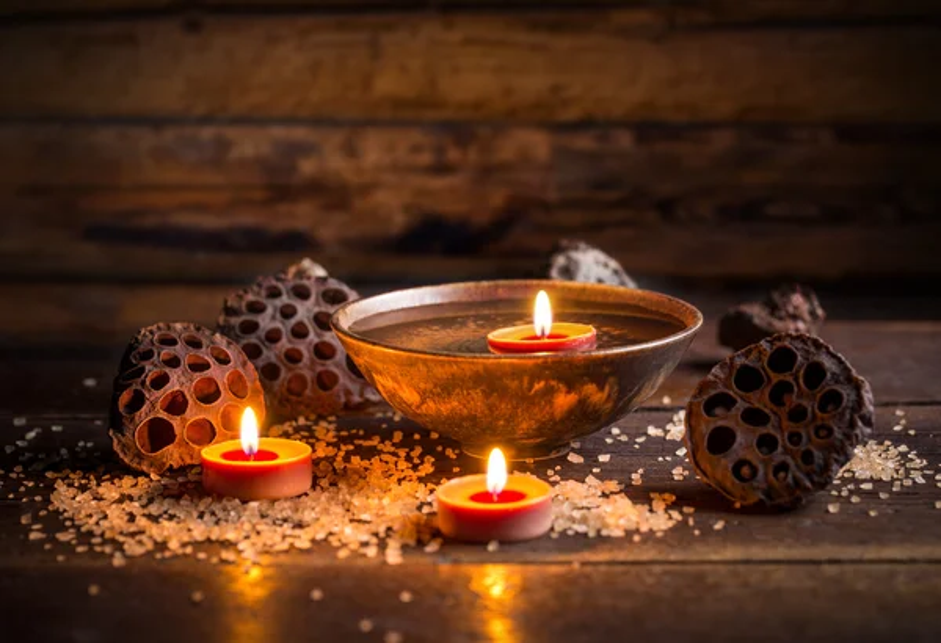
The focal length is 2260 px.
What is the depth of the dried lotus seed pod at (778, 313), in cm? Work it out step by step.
Opposite edges: (716, 332), (824, 310)
True size ~ 5.1 cm
Size in the image = sqrt((824 - 716)**2 + (332 - 310)**2) = 110 px
Depth = focal length * true size / size in the image = 2260 * 5.1 / 110 = 104.8 cm
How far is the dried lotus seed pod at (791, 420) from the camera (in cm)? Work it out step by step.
Opposite edges: (685, 420), (874, 420)
True size ~ 6.8 cm
Size in the image = 874 - 685 = 189 px
Depth = focal length * true size / size in the image = 2260 * 6.8 / 189 = 81.3 cm
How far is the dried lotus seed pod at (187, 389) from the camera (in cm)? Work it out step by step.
Opposite edges: (111, 398), (264, 398)
True size ~ 5.9 cm
Size in the image = 264 - 111 = 153 px
Depth = focal length * true size / size in the image = 2260 * 5.9 / 153 = 87.2 cm
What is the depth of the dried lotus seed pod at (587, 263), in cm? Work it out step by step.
Opposite edges: (547, 273), (637, 284)
True size ~ 4.1 cm
Size in the image = sqrt((637 - 547)**2 + (284 - 273)**2) = 91 px
Depth = focal length * true size / size in the image = 2260 * 4.1 / 91 = 101.8 cm
